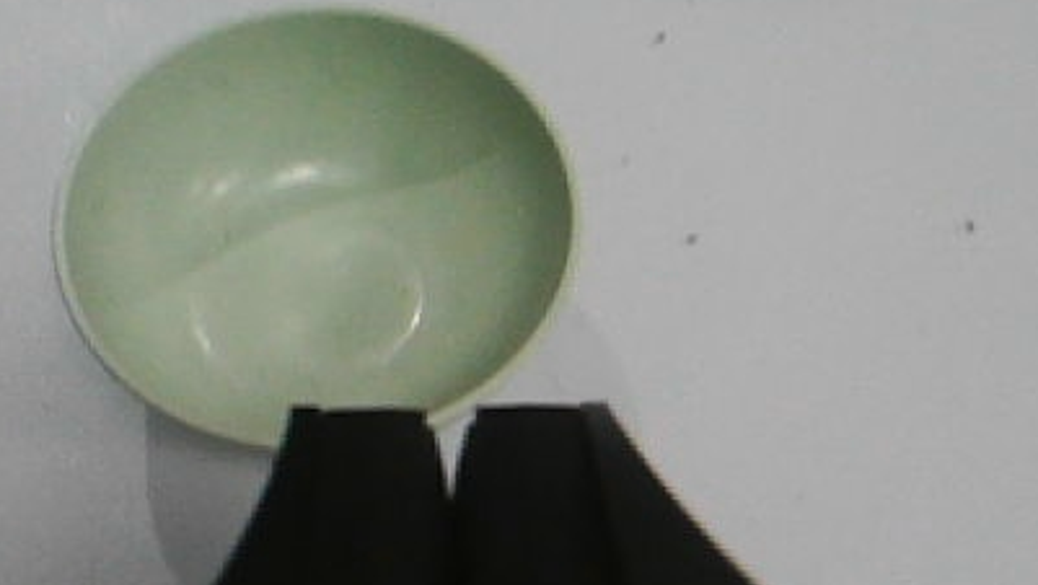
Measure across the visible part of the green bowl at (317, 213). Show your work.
Real size ~ 13.4 cm
Edges: (59, 260), (571, 187)
Size in the image = sqrt((571 - 59)**2 + (260 - 187)**2) = 517 px
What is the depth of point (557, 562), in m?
0.09
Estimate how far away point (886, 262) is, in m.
0.39
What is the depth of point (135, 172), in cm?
36.6
